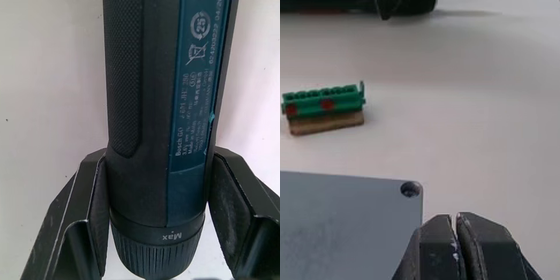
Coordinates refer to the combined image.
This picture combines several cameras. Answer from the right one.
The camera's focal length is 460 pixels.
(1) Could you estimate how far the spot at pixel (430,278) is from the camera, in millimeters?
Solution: approximately 66 mm
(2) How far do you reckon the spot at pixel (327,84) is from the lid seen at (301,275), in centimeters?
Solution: approximately 16.2 cm
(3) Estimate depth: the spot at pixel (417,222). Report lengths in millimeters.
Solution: approximately 148 mm
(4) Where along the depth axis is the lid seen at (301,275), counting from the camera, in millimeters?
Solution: approximately 130 mm
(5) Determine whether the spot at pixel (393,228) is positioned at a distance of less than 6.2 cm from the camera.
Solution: no
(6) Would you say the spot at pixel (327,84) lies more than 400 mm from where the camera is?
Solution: no
